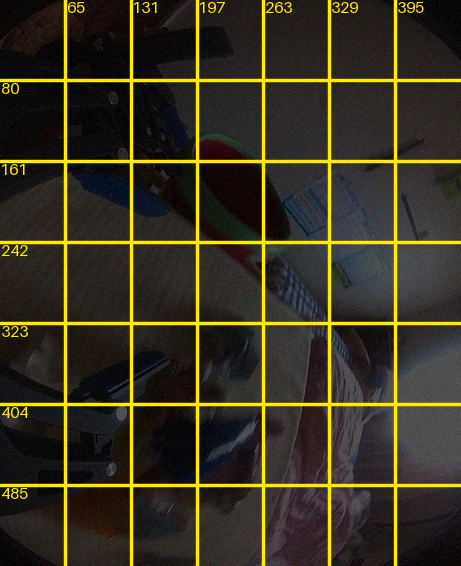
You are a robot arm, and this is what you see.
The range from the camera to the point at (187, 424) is 154 millimeters.
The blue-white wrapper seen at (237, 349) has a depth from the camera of 237 millimeters.
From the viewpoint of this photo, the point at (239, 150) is 379 millimeters away.
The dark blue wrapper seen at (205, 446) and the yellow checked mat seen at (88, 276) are 187 millimeters apart.
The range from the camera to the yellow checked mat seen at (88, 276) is 183 millimeters.
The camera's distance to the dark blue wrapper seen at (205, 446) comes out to 141 millimeters.
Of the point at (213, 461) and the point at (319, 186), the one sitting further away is the point at (319, 186).
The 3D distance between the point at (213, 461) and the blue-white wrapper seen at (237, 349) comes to 127 millimeters.
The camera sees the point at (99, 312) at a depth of 181 millimeters.
